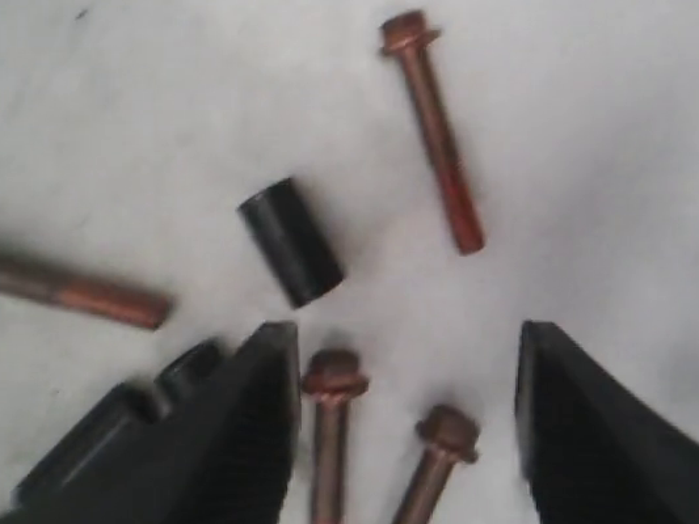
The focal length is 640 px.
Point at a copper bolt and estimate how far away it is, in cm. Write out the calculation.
Pixel: (407, 34)
Opposite edges: (404, 13), (452, 235)
Span in pixels = √((452 - 404)² + (235 - 13)²) = 227 px
True span ≈ 7.3 cm
Depth = focal length · true span / span in pixels = 640 · 7.3 / 227 = 20.6 cm
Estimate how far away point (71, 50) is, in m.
0.19
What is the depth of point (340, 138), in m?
0.21
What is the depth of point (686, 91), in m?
0.23
